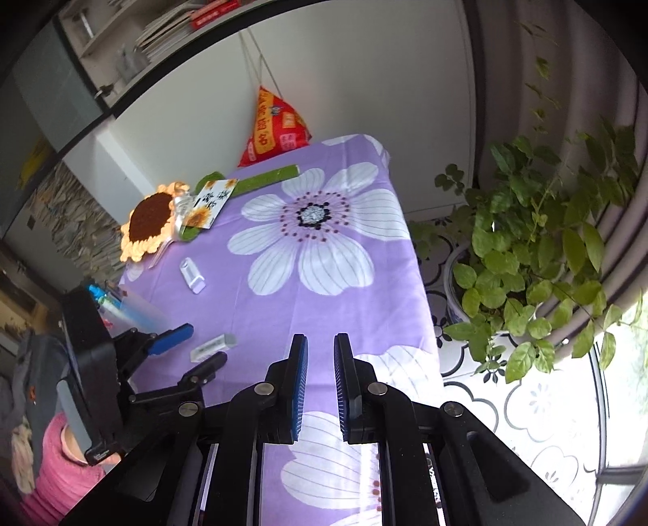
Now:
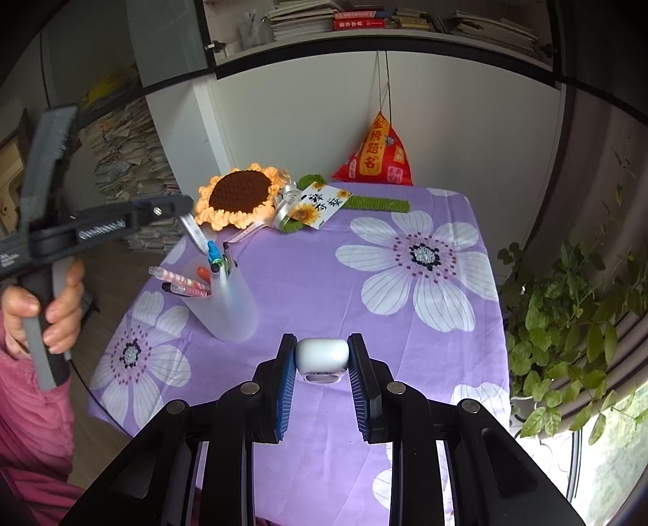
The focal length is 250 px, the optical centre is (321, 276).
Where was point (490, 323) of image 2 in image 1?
[394, 270]
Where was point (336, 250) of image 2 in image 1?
[228, 242]
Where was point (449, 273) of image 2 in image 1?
[340, 225]
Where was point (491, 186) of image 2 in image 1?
[410, 115]
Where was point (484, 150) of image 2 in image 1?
[388, 81]
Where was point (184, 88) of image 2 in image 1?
[89, 140]
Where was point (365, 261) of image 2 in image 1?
[252, 244]
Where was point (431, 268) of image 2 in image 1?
[320, 226]
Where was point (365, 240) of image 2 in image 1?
[254, 222]
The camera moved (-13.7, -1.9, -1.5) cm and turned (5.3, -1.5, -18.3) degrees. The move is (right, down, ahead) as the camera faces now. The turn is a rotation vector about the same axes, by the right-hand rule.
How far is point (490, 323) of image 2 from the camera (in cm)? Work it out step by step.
Same point in image 1: (394, 270)
Lens distortion: too large to triangulate
Depth by eye ~ 26.0 cm
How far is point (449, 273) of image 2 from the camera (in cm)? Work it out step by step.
Same point in image 1: (340, 225)
Lens distortion: too large to triangulate
Depth by eye ~ 32.6 cm
